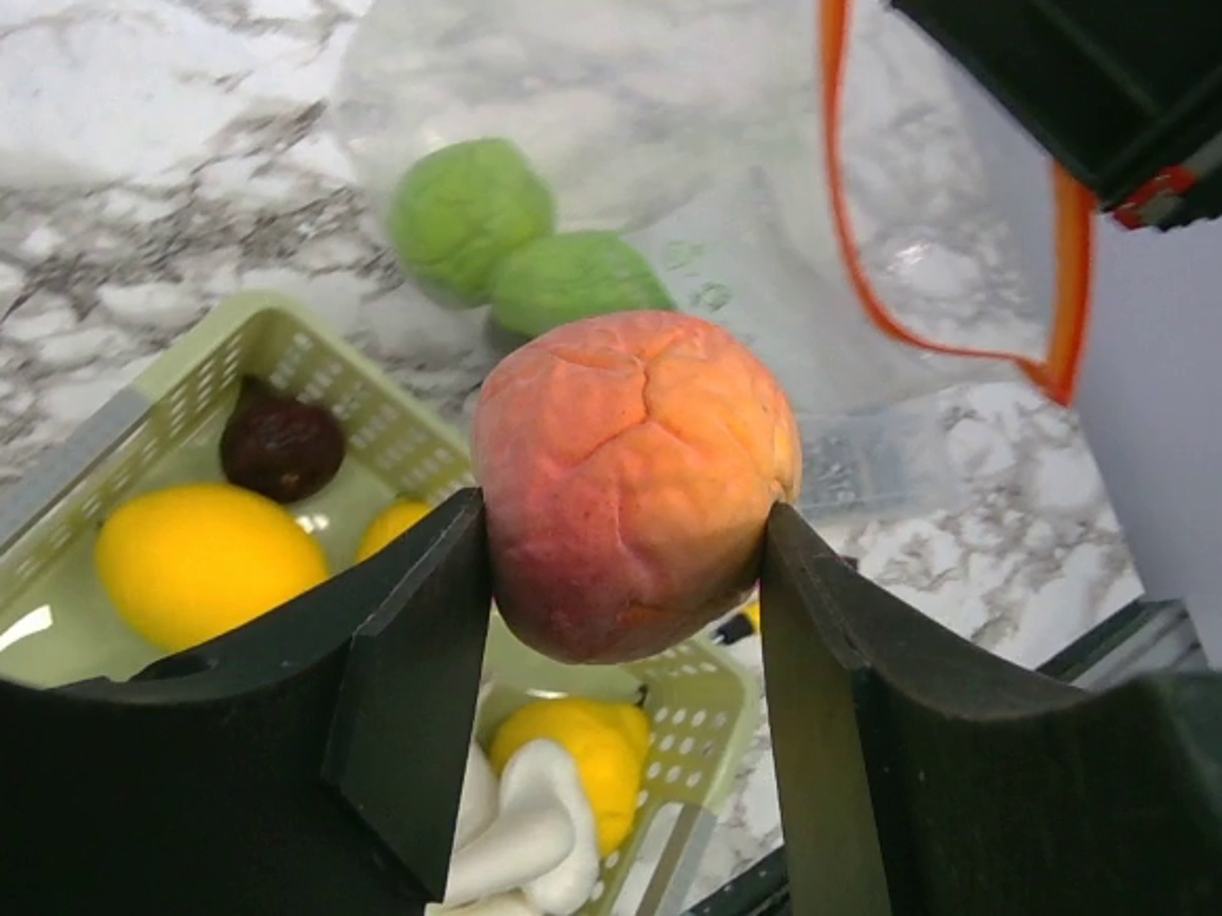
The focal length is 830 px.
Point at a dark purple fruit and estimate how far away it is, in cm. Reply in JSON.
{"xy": [281, 446], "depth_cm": 34.3}
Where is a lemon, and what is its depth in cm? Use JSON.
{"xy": [197, 558], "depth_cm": 30.4}
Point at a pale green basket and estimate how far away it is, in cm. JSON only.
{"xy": [47, 630], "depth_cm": 32.1}
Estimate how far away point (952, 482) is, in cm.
64.6
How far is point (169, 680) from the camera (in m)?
0.067
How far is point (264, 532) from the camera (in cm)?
32.4
